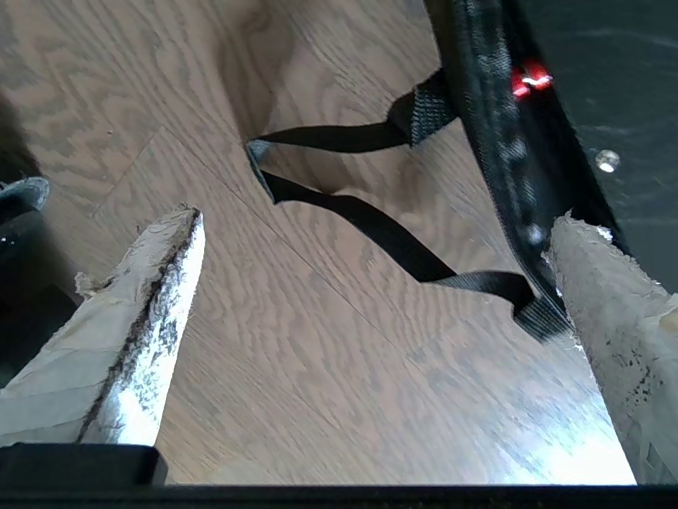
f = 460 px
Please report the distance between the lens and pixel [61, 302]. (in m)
0.401 m.
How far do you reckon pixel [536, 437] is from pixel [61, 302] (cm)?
47.9 cm.
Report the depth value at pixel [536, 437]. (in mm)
464 mm.
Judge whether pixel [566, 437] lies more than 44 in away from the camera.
No.
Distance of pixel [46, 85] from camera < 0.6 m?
Yes.
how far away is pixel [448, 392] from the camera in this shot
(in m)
0.456 m.
